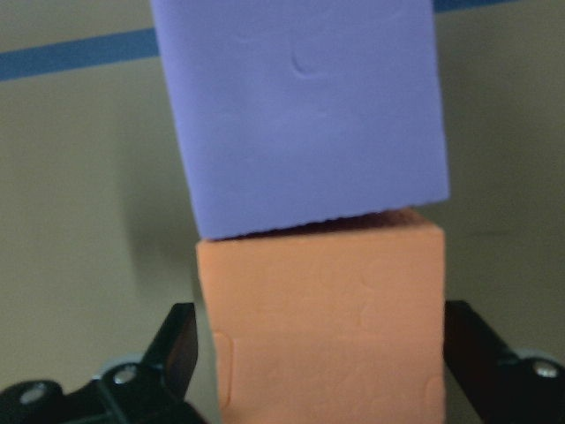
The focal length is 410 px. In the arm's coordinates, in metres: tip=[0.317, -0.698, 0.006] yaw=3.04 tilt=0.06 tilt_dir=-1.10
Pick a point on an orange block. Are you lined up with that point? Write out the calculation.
Orange block: pixel (327, 327)
Where the gripper would land: (319, 310)
Error right in the image ≈ 0.002 m
Error up in the image ≈ 0.018 m (measured in the arm's xy plane; from this camera angle, the point appears below the landing spot)
Image right, in the arm's axes = (cos(yaw), sin(yaw)) = (cos(3.04), sin(3.04)) = (-0.995, 0.101)
Image up, in the arm's axes = (-sin(yaw), cos(yaw)) = (-0.101, -0.995)
Move = error right × image right + error up × image up = 0.002 × (-0.995, 0.101) + 0.018 × (-0.101, -0.995) = (-0.004, -0.018) m
Target = tip + move = (0.317, -0.698) + (-0.004, -0.018) = (0.313, -0.716) m
Length of the move = √((-0.004)² + (-0.018)²) = 0.018 m
Lined up (within 0.02 m)? 0.018 < 0.02, so yes
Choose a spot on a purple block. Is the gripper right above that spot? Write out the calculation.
Purple block: pixel (305, 106)
Where the gripper would land: (319, 310)
Error right in the image ≈ -0.003 m
Error up in the image ≈ 0.072 m
Image right, in the arm's axes = (cos(yaw), sin(yaw)) = (cos(3.04), sin(3.04)) = (-0.995, 0.101)
Image up, in the arm's axes = (-sin(yaw), cos(yaw)) = (-0.101, -0.995)
Move = error right × image right + error up × image up = -0.003 × (-0.995, 0.101) + 0.072 × (-0.101, -0.995) = (-0.004, -0.072) m
Target = tip + move = (0.317, -0.698) + (-0.004, -0.072) = (0.313, -0.770) m
Length of the move = √((-0.004)² + (-0.072)²) = 0.072 m
Lined up (within 0.02 m)? 0.072 ≥ 0.02, so no
